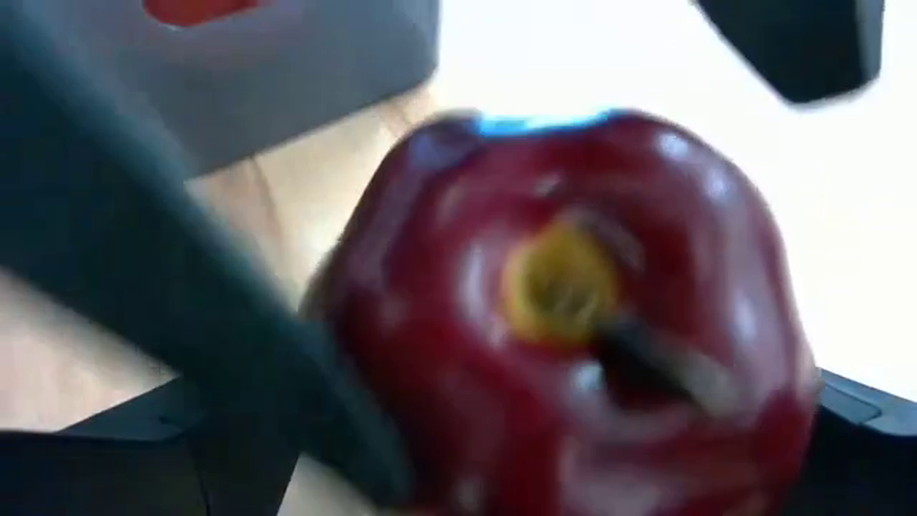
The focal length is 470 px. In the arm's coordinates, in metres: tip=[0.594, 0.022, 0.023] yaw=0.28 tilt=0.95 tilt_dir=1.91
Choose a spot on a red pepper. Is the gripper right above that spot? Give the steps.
Red pepper: at (552, 238)
Going straight down, the gripper lands at: (504, 337)
Gap right in the picture ≈ 0.006 m
Gap up in the picture ≈ -0.008 m, ignoring height (the point only appears above the landing spot because of the viewpoint)
Picture right, in the arm's axes = (cos(yaw), sin(yaw)) = (cos(0.28), sin(0.28)) = (0.961, 0.276)
Picture up, in the arm's axes = (-sin(yaw), cos(yaw)) = (-0.276, 0.961)
Move = gap right × picture right + gap up × picture up = 0.006 × (0.961, 0.276) + (-0.008) × (-0.276, 0.961) = (0.008, -0.006) m
New position = tip + move = (0.594, 0.022) + (0.008, -0.006) = (0.602, 0.016) m
Length of the move = √(0.008² + (-0.006)²) = 0.010 m
Lined up (within 0.02 m)? 0.010 < 0.02, so yes
